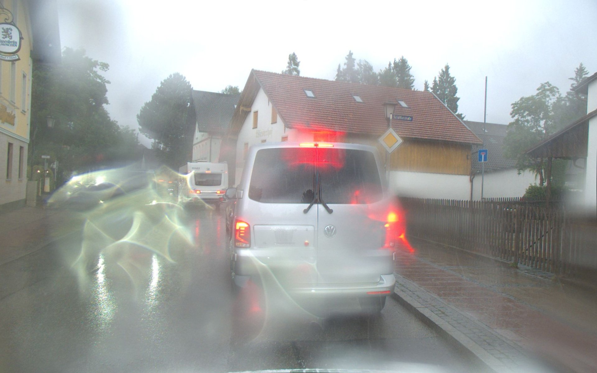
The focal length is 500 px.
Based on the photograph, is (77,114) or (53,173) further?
(53,173)

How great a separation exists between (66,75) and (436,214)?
24.0 m

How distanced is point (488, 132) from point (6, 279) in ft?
72.4

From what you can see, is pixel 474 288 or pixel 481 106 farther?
pixel 481 106

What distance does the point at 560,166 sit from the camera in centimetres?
4373

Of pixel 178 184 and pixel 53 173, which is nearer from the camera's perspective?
pixel 178 184

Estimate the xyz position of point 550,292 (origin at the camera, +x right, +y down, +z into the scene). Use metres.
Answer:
(3.33, 1.41, 6.77)

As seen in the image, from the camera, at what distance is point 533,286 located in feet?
23.7

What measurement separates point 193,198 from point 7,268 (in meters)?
18.4

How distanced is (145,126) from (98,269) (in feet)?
229

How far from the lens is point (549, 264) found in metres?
8.09

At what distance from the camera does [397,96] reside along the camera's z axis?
40023mm

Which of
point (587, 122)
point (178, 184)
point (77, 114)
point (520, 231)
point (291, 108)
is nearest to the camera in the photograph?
point (520, 231)

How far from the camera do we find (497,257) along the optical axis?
9.52 m

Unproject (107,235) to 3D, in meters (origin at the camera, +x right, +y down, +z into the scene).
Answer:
(-6.10, 1.54, 15.63)

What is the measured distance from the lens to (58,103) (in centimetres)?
2882

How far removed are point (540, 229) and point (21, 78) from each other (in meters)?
20.6

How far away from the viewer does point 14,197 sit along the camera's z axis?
20.2 metres

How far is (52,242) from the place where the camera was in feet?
40.4

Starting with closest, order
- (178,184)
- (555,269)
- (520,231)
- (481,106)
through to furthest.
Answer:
(555,269) < (520,231) < (481,106) < (178,184)

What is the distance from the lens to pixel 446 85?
14.9 m

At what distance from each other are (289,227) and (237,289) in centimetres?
87

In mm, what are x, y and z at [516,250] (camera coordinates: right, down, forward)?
(3793, 1140, 8950)
